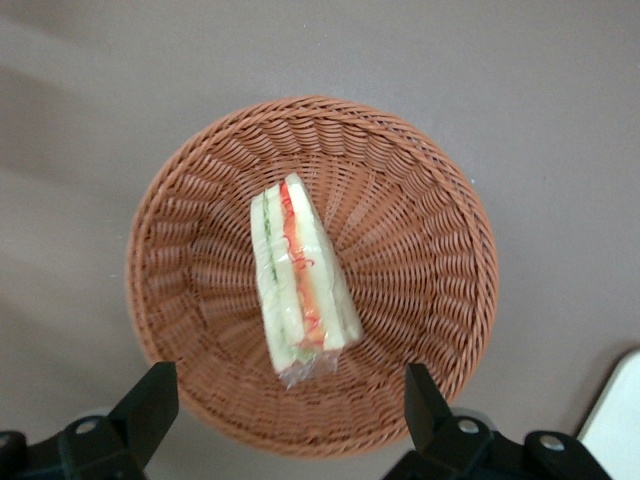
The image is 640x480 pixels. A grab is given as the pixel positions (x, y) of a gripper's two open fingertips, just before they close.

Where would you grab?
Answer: [[247, 312], [349, 274]]

